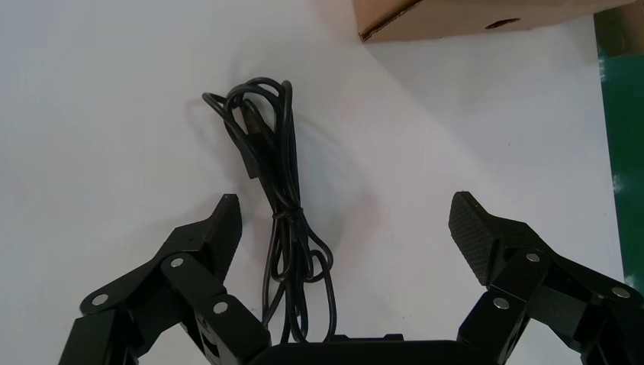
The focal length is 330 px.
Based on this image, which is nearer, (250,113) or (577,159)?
(250,113)

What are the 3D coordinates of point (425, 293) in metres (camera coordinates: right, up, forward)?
(0.070, -0.075, 0.222)

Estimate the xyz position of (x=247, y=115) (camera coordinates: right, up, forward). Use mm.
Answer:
(-37, 33, 165)

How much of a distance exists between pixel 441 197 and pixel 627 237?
9.59 inches

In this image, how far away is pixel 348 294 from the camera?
19.7 cm

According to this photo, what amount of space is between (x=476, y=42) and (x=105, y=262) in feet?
0.857

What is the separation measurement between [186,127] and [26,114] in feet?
0.194

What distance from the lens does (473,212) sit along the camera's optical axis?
0.414ft

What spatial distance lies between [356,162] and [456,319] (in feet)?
0.459

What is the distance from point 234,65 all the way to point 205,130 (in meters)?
0.035

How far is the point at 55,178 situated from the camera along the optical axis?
5.44 inches

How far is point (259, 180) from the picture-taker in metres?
0.174

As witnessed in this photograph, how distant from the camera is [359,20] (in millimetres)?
188

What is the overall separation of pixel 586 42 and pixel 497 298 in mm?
324

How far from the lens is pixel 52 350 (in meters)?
0.141

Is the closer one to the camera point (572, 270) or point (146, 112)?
point (572, 270)

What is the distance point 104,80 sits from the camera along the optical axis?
0.460 ft

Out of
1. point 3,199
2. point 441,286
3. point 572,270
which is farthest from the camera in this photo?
point 441,286

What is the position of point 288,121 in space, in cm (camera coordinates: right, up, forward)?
(-1.7, 3.1, 16.6)

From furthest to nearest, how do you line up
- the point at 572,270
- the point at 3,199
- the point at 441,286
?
1. the point at 441,286
2. the point at 3,199
3. the point at 572,270

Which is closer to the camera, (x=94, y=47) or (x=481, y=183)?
(x=94, y=47)

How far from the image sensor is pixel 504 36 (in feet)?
0.807

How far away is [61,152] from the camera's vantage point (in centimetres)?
13.9
